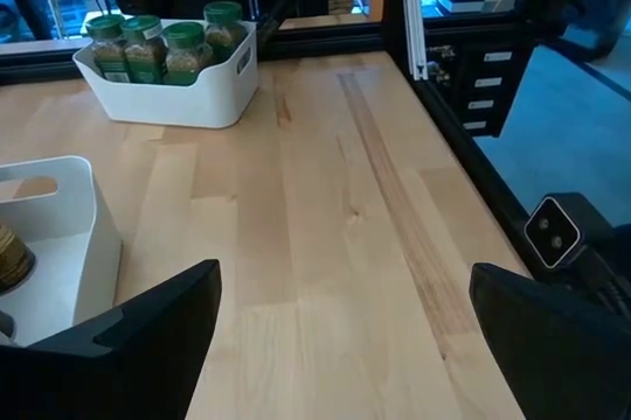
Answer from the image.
If the robot's leftward approach in the camera view was meant to end in line with the green-lidded spice jar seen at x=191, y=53, which error did it make, stopped short or overshot?
A: overshot
B: stopped short
-> B: stopped short
Turning the photo upside down by flipping it top to bottom, on which side would the green-lidded spice jar appear, left or right?
A: left
B: right
-> A: left
